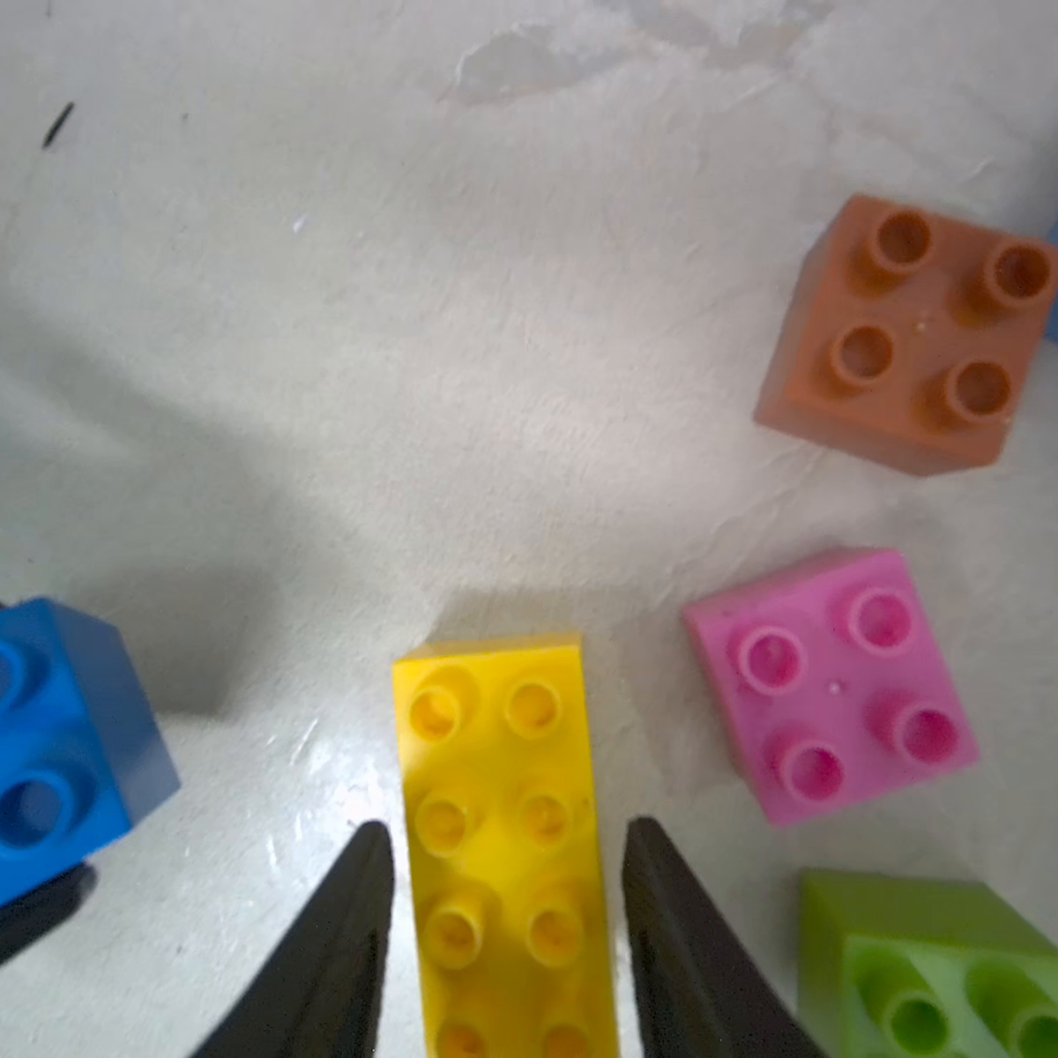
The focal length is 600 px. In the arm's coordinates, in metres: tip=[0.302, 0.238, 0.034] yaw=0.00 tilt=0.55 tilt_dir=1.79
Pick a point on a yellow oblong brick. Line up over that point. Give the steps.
Yellow oblong brick: pixel (502, 734)
Going straight down, the gripper lands at: (511, 863)
Gap right in the picture ≈ -0.001 m
Gap up in the picture ≈ 0.019 m
Picture right, in the arm's axes = (cos(yaw), sin(yaw)) = (cos(0.00), sin(0.00)) = (1.000, 0.000)
Picture up, in the arm's axes = (-sin(yaw), cos(yaw)) = (0.000, 1.000)
Move = gap right · picture right + gap up · picture up = -0.001 · (1.000, 0.000) + 0.019 · (0.000, 1.000) = (-0.001, 0.019) m
New position = tip + move = (0.302, 0.238) + (-0.001, 0.019) = (0.301, 0.257) m
Length of the move = √((-0.001)² + 0.019²) = 0.019 m
Lined up already (within 0.02 m)? 0.019 < 0.02, so yes
